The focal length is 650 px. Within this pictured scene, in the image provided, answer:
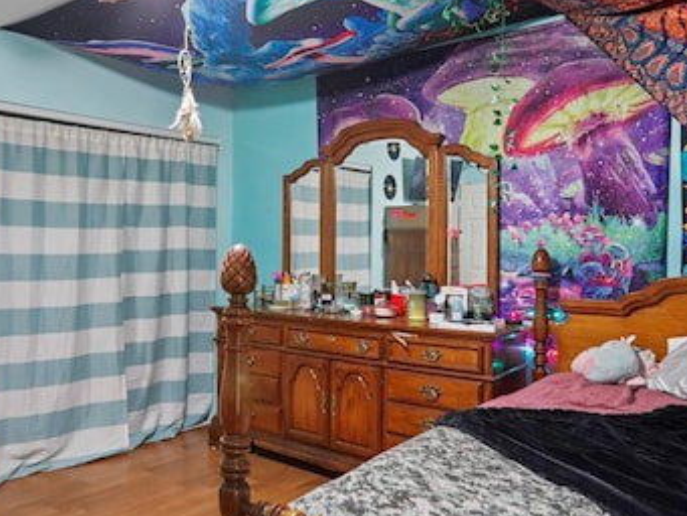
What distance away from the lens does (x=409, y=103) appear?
3.98 metres

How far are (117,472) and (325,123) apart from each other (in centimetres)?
250

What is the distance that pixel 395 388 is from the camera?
11.3ft

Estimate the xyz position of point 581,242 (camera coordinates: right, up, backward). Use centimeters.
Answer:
(114, 8, -345)

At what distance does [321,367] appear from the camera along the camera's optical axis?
3.70 m

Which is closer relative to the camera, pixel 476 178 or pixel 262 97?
pixel 476 178

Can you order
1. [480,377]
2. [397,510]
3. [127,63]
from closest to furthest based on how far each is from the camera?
[397,510], [480,377], [127,63]

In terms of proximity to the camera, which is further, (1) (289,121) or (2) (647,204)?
(1) (289,121)

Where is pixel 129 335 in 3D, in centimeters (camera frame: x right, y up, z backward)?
(-139, -51, -410)

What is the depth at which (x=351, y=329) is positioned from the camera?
358 cm

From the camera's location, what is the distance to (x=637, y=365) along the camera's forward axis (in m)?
2.95

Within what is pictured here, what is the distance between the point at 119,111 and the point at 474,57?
6.97ft

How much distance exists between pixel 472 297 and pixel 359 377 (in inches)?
29.1

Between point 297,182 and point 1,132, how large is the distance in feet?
6.27

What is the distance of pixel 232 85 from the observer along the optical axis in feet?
14.9

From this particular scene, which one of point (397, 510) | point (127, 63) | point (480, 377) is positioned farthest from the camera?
point (127, 63)

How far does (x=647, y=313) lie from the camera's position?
3166mm

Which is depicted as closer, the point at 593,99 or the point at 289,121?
the point at 593,99

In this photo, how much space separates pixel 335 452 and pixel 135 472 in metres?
1.14

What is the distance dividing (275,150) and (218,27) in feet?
4.93

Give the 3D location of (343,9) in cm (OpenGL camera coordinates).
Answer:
(-1, 113, -298)

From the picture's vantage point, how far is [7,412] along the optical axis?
3.38m

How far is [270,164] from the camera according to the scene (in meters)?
4.59
